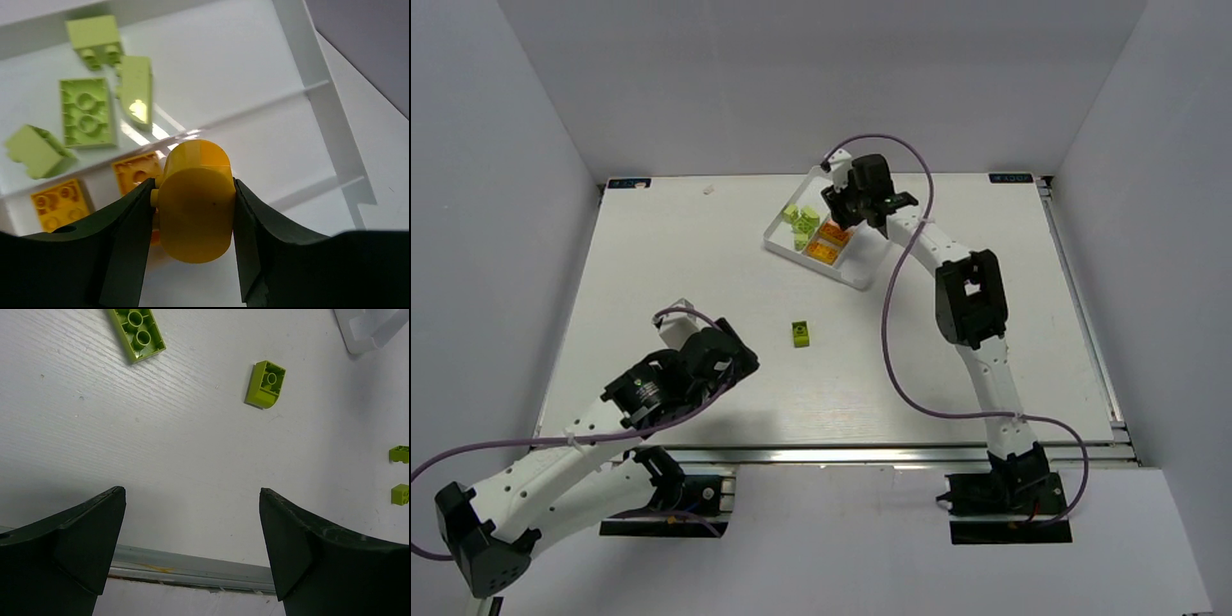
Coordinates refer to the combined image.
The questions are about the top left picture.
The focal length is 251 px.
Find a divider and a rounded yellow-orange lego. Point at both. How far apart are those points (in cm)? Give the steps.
Divider: pixel (256, 106), depth ~ 21.4 cm
Rounded yellow-orange lego: pixel (195, 221), depth ~ 12.2 cm
Offset in the image plane ~ 8.9 cm
Depth offset = 21.4 - 12.2 = 9.2 cm
Distance = sqrt(offset in the image plane**2 + depth offset**2) = sqrt(8.9**2 + 9.2**2) = 12.8 cm
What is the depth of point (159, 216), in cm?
12.2
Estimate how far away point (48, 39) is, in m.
0.185
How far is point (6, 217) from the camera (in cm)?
18.1
